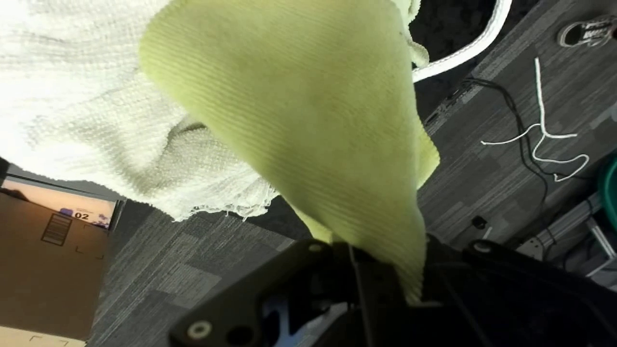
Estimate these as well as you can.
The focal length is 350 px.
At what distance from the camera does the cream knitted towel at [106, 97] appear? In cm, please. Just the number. 24.3
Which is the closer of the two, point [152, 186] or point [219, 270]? point [152, 186]
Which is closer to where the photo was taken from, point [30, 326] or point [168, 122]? point [168, 122]
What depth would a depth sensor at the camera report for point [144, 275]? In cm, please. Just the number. 169.7
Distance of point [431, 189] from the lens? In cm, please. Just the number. 182.1
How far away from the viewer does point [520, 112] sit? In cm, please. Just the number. 164.6
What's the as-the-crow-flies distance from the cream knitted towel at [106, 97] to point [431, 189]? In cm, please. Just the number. 175.8
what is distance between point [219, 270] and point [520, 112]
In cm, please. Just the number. 164.4
